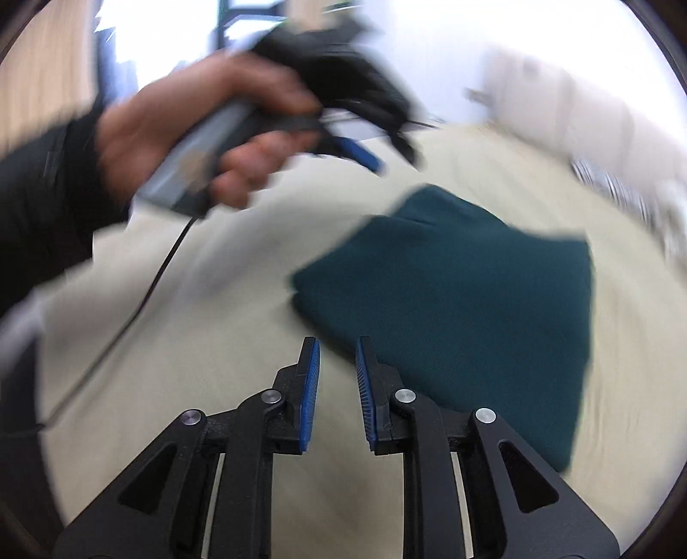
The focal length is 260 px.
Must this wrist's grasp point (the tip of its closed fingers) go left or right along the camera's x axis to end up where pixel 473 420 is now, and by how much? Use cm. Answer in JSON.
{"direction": "right", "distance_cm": 4.1}

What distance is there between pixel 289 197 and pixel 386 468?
1.078ft

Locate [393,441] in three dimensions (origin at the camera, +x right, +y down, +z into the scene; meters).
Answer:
(0.016, 0.045, 0.065)

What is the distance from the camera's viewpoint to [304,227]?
0.295m

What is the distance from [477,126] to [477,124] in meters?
0.074

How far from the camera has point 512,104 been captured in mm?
1191

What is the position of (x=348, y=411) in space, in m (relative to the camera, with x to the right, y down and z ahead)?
(0.008, 0.076, 0.146)

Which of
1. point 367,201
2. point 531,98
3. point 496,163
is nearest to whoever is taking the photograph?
point 367,201

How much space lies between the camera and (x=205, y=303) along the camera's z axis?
21.2 centimetres

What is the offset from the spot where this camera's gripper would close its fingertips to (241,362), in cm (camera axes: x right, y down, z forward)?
(-6.6, 1.8, 4.3)

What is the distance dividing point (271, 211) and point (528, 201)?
471 mm

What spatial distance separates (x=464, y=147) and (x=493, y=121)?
1.200 m

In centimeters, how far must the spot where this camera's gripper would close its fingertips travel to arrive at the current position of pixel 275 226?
20.6

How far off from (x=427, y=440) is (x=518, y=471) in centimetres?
3.1

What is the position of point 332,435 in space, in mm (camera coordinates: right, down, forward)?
(-2, 86, 135)

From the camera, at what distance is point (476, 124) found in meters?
1.198

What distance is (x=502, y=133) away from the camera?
3.780 ft

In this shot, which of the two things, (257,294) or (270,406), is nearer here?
(270,406)

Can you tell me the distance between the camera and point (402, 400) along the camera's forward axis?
77mm

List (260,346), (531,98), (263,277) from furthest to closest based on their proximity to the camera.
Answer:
(531,98), (263,277), (260,346)

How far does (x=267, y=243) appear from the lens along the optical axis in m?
0.273

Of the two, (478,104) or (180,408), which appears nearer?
(180,408)

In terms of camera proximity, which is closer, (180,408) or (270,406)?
(270,406)

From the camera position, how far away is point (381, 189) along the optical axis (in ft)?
1.238

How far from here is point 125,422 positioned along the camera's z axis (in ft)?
0.423

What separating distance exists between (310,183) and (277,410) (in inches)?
14.11

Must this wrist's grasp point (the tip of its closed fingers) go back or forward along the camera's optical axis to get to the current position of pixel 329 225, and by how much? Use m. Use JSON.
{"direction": "forward", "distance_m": 0.169}
